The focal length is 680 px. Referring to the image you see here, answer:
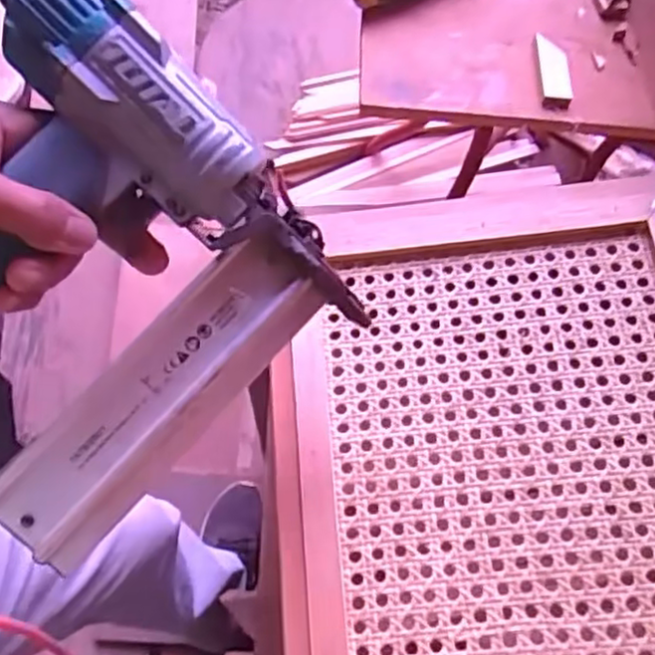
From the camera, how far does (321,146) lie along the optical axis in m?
1.347

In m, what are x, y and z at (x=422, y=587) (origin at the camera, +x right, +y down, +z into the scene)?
(0.056, 0.153, 0.402)

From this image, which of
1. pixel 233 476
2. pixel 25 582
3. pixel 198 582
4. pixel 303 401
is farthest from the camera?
pixel 233 476

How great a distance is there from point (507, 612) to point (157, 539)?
0.479 metres

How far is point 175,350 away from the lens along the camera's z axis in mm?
359

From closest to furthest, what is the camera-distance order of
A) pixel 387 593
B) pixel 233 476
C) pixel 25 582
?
pixel 387 593 → pixel 25 582 → pixel 233 476

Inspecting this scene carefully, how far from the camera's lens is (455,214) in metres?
0.491

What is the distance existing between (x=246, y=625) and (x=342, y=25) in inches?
51.79

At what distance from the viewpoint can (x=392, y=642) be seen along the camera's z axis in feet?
1.285

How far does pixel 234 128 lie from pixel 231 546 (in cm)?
94.0

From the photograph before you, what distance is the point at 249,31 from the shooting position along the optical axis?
64.15 inches

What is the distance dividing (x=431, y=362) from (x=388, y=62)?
245mm

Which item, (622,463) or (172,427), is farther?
(622,463)

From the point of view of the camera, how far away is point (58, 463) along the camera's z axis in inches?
13.68

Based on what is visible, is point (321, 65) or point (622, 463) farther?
point (321, 65)

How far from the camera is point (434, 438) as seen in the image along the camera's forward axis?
0.438 m

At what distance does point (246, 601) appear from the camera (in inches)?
38.91

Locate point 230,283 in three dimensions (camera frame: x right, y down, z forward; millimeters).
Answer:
(-52, -24, 363)

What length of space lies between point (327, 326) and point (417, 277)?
74 millimetres

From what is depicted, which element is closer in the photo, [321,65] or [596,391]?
[596,391]

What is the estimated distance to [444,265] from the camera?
0.486 m

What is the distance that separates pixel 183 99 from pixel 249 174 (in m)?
0.049

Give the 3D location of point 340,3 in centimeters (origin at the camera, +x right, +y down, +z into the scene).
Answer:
(3.2, -76.8, 161.7)
